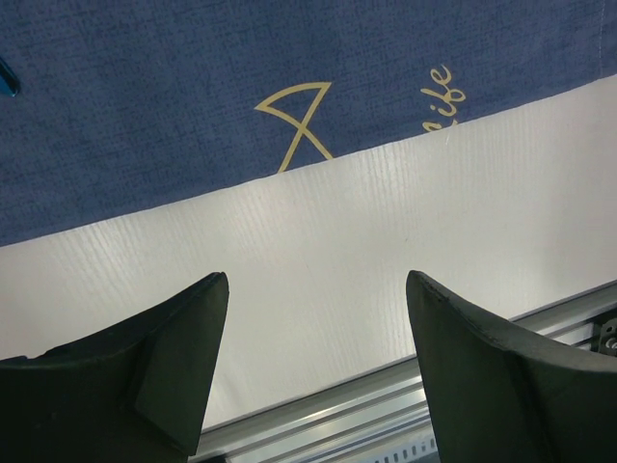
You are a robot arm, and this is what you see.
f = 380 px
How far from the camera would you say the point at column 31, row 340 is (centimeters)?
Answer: 26.6 cm
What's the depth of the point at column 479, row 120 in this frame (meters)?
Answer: 0.275 m
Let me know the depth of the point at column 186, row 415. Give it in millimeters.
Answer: 103 mm
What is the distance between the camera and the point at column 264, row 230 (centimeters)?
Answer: 27.3 cm
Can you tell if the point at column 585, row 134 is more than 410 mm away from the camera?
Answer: No
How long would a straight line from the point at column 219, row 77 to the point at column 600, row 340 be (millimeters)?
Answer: 465 mm
